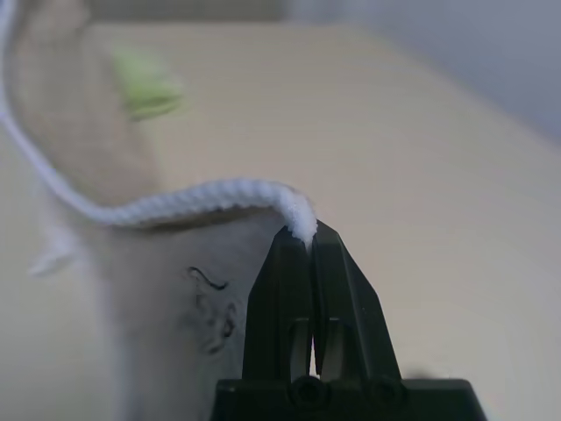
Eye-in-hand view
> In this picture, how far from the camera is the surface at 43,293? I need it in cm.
25.6 cm.
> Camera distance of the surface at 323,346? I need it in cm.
8.6 cm.
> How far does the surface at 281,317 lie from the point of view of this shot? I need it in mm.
81 mm.
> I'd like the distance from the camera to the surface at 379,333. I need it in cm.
7.7 cm.
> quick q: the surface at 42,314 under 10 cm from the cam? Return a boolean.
False
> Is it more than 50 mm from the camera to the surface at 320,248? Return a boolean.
True
